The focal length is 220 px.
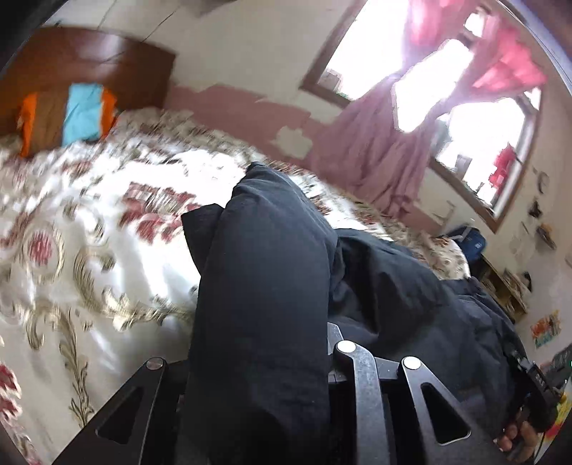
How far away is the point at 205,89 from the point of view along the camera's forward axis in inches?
43.08

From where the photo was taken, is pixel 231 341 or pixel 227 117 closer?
pixel 231 341

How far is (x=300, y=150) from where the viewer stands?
1.202 meters

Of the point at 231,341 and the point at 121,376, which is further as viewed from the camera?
the point at 121,376

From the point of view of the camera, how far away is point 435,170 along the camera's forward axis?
106.4cm

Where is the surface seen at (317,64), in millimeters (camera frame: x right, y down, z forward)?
(208, -1095, 950)

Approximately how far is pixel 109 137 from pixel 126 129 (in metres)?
0.187

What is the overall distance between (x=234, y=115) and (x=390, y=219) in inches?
44.42

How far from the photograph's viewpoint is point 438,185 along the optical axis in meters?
1.096

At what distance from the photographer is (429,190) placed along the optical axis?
112.1 centimetres

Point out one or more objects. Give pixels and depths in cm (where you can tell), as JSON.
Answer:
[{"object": "wooden headboard", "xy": [89, 60]}, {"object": "large black garment", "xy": [386, 286], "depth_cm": 17.9}]

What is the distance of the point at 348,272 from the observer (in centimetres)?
18.8

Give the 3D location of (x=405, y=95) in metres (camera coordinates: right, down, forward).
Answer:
(0.755, -0.946, 0.944)

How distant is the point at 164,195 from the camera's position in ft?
0.943

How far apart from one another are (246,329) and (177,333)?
123 mm

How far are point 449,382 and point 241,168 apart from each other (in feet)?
2.235

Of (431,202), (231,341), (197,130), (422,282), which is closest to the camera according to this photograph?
(231,341)

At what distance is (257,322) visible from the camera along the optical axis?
0.071 m
